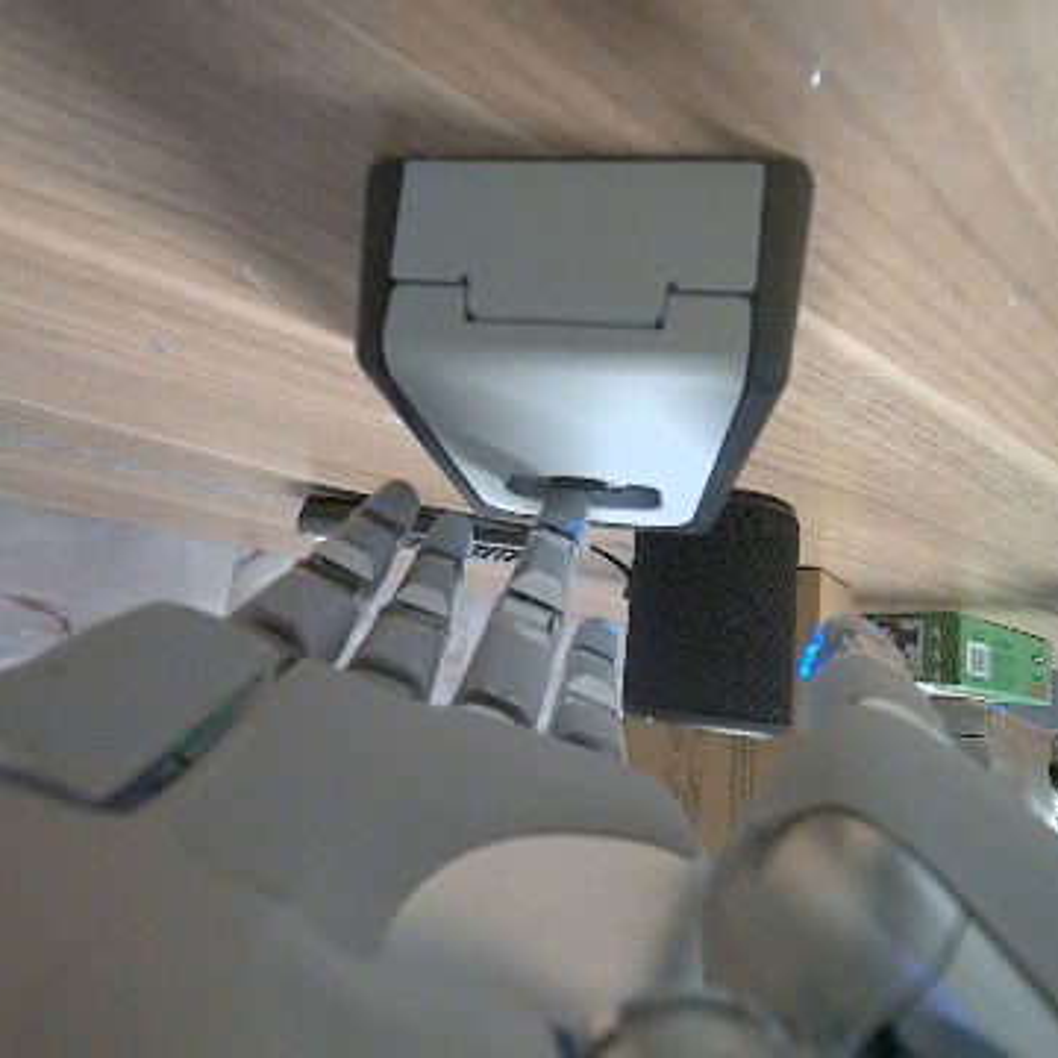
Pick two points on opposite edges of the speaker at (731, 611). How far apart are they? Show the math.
Actual span ≈ 7.5 cm
Edge pixels: (632, 604), (796, 616)
Span in pixels = √((796 − 632)² + (616 − 604)²) = 164 px
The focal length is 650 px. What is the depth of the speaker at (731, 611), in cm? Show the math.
Depth = focal length × actual span / span in pixels = 650 × 7.5 / 164 = 29.7 cm
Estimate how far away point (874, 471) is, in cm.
26.0
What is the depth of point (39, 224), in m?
0.170
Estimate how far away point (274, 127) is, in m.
0.128
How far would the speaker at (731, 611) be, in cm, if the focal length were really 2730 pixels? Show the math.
Depth = focal length × actual span / span in pixels = 2730 × 7.5 / 164 = 124.8 cm
